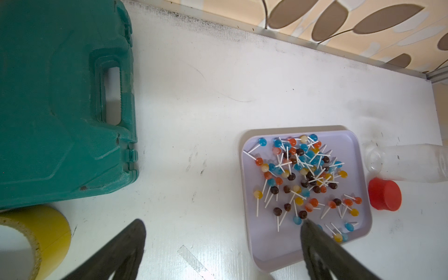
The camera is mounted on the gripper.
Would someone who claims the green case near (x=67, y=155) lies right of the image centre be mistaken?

yes

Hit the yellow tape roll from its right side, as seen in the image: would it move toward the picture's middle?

no

